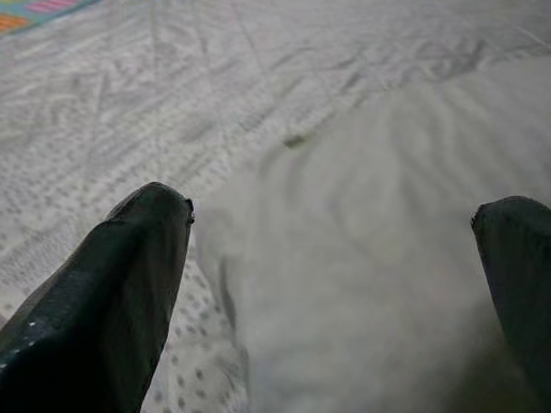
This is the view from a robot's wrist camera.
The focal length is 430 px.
farther object (the pillow located at <406, 259> | the surface at <256, 65>): surface at <256, 65>
straight-line distance the surface at <500, 115> to the surface at <13, 173> (cm): 60
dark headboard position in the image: no dark headboard in this image
